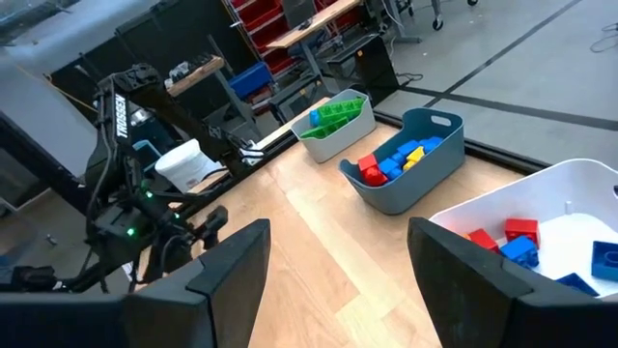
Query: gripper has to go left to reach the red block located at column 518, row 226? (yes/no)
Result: no
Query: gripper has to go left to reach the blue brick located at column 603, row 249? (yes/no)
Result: no
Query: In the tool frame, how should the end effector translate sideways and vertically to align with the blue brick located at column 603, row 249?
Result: right 28.9 centimeters, then down 12.6 centimeters
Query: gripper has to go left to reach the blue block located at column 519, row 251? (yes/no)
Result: no
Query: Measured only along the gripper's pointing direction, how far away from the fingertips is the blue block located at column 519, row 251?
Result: roughly 19.6 centimeters
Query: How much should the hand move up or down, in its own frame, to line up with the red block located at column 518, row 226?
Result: down 13.0 centimeters
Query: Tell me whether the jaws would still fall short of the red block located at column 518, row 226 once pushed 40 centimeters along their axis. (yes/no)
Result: no
